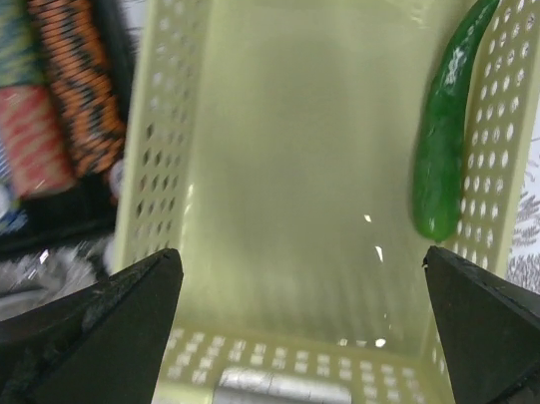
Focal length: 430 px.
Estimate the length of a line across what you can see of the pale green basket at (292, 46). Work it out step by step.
Real span: about 20.9 cm
Opposite edges: (127, 145), (516, 205)
Span in the image = sqrt((516 - 127)^2 + (205 - 145)^2) = 394 px
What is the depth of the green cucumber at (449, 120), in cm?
26.9
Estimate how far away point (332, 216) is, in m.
0.310
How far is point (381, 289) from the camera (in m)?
0.312
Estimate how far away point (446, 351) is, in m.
0.129
